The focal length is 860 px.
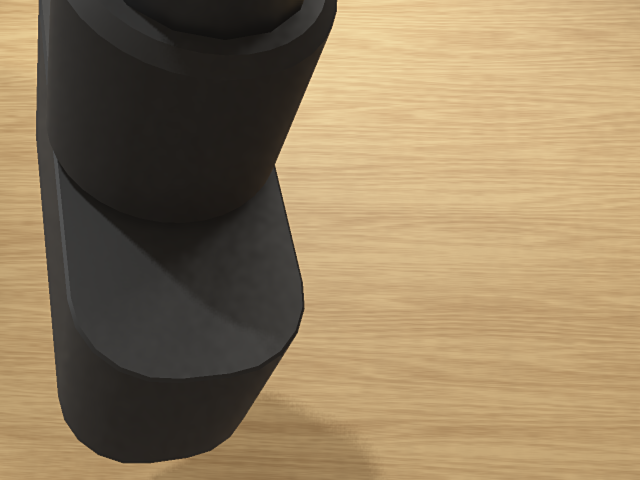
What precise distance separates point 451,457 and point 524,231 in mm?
114

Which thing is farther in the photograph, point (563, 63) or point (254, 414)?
point (563, 63)

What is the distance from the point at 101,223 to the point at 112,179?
0.044 ft

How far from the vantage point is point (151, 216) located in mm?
185

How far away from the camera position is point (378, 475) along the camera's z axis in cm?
39.4

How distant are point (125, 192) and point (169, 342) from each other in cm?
3.2

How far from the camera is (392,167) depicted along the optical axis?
435 mm

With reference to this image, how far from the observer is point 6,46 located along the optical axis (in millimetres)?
470

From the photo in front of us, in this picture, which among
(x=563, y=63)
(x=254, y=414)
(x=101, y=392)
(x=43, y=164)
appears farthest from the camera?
(x=563, y=63)

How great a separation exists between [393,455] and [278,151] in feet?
0.792

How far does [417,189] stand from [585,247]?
0.086 meters

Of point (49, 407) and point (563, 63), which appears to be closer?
point (49, 407)

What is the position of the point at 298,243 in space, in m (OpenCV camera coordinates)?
(-0.011, 0.002, 0.427)

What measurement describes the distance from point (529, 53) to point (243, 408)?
30.5 cm

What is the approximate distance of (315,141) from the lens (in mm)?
442

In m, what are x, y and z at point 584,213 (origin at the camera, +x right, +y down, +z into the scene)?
(0.129, -0.013, 0.421)

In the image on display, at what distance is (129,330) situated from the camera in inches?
6.91

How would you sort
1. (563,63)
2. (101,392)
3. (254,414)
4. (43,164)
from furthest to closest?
(563,63)
(254,414)
(43,164)
(101,392)

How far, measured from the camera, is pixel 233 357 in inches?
7.04

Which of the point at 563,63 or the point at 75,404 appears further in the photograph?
the point at 563,63

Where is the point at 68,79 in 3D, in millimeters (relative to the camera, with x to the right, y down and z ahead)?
(-48, -30, 163)

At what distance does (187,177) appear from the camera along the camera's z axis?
0.173 m

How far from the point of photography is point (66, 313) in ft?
0.591
